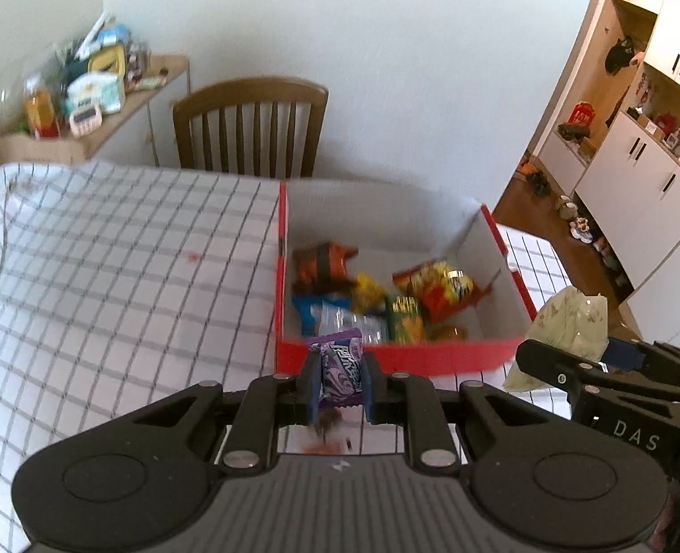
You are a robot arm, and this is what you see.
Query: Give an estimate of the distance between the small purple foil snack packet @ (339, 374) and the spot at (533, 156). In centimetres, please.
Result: 318.8 cm.
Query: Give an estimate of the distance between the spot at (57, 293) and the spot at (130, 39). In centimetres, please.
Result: 90.4 cm.
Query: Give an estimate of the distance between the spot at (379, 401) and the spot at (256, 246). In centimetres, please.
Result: 39.3 cm.
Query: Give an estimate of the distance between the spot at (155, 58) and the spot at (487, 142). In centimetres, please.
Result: 123.2 cm.
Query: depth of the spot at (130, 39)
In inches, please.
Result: 27.9 in.
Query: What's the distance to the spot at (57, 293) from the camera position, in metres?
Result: 0.344 m.
